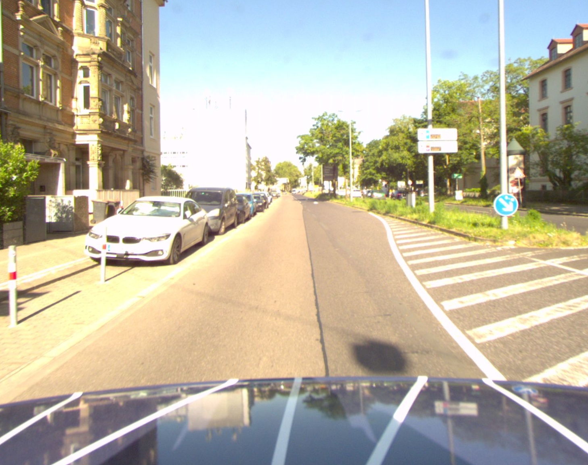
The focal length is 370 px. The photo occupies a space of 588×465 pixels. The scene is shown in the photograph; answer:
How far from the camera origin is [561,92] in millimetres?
34580

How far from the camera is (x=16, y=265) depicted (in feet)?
26.7

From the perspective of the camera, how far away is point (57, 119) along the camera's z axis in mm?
15764

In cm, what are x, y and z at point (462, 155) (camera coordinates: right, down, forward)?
(1906, -875, 4060)

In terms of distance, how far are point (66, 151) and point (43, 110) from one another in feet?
6.99

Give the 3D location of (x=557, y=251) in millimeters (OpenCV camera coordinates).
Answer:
(6195, 423, 8642)

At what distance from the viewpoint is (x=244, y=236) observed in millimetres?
13846

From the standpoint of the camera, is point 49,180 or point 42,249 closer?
point 42,249

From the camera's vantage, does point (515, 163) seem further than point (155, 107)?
Yes

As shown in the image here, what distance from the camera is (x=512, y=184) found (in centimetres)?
2831

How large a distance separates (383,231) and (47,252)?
1058 cm

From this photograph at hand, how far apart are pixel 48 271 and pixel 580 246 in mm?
12003

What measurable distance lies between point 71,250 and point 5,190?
2.13 meters

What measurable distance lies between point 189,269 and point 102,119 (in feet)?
42.2

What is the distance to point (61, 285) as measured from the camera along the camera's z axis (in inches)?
266

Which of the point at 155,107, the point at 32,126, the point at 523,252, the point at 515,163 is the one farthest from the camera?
the point at 515,163

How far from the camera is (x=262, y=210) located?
89.4ft

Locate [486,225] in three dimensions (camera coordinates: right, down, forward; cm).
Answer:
(603, -24, 1144)

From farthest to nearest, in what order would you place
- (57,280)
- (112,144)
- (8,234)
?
(112,144), (8,234), (57,280)

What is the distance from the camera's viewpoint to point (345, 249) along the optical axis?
10.3 meters

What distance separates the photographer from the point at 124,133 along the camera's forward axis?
19.5m

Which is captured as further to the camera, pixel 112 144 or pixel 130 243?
pixel 112 144

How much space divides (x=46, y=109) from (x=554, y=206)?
32875mm
